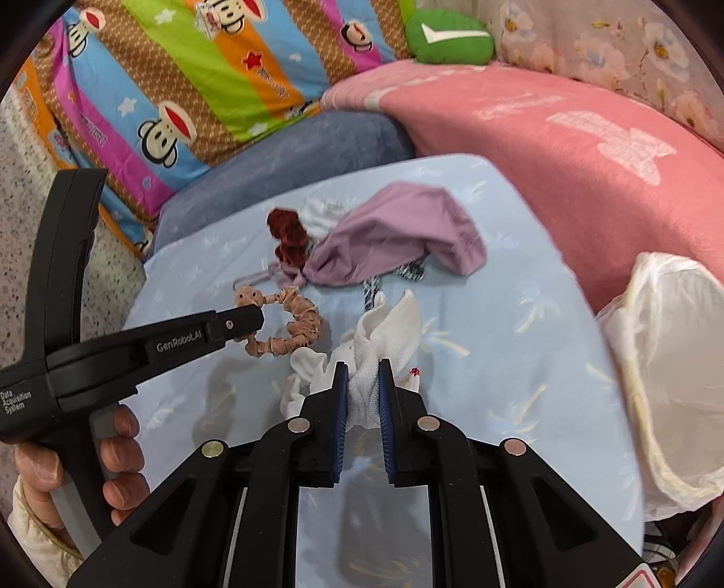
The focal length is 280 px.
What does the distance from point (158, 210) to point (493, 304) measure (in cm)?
102.4

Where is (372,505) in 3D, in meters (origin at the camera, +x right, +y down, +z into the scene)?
(0.005, 0.131, 0.148)

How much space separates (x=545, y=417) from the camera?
147 millimetres

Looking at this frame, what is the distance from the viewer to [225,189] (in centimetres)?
57.5

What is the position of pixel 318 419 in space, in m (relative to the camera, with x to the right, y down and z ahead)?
(-0.015, 0.037, 0.085)

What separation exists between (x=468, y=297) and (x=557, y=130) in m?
0.321

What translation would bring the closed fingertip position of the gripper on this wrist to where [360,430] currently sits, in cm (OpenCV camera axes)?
(-0.3, 5.1, 5.0)

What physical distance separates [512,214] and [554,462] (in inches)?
9.80

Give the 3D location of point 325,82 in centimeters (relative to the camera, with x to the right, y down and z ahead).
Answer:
(-13.9, -79.8, 77.1)

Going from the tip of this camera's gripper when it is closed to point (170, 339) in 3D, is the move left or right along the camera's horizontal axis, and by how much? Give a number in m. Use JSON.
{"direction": "left", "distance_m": 0.072}

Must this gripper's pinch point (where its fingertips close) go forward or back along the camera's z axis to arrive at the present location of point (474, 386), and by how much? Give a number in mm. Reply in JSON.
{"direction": "forward", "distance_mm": 49}

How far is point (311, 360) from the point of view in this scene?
174mm

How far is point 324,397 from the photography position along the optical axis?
9.6 centimetres

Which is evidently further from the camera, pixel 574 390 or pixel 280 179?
pixel 280 179

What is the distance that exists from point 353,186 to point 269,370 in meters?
0.282

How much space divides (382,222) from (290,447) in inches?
6.43

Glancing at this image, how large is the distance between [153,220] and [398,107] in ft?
2.849

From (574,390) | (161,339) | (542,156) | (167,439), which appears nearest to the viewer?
(161,339)

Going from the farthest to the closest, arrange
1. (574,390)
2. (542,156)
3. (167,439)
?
(542,156) > (167,439) > (574,390)

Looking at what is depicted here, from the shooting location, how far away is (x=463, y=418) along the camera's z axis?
167 millimetres

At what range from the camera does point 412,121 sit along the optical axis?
53.0 centimetres

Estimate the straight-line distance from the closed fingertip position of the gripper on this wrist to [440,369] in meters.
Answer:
0.085

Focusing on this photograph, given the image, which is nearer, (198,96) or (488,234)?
(488,234)

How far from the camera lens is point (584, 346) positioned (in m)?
0.165

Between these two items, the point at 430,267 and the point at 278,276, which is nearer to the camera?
the point at 430,267

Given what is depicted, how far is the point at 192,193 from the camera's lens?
66.6 cm

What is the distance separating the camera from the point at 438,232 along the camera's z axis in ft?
0.638
